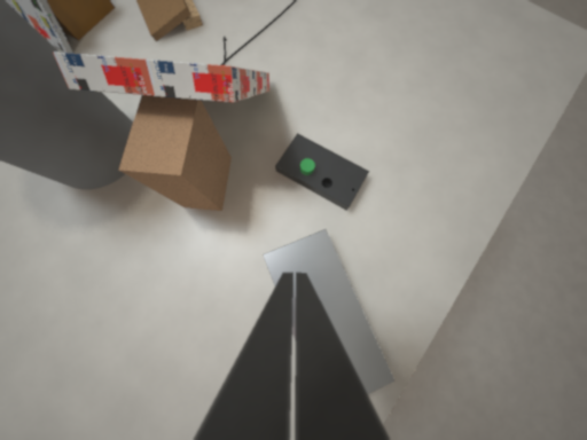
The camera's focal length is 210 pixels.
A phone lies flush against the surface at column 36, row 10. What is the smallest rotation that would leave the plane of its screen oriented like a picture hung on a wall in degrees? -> 25 deg
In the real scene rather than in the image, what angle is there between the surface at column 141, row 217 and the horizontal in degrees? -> 0 deg
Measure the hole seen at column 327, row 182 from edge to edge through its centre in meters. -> 0.016m
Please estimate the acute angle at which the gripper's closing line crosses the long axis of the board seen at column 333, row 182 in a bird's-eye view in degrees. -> 30 deg
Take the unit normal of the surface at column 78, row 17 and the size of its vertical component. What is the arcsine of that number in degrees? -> 0 deg
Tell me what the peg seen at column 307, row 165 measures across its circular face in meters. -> 0.019m
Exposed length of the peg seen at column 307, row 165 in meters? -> 0.011m
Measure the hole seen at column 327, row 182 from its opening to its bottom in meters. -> 0.016m
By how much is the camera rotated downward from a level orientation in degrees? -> 77 deg
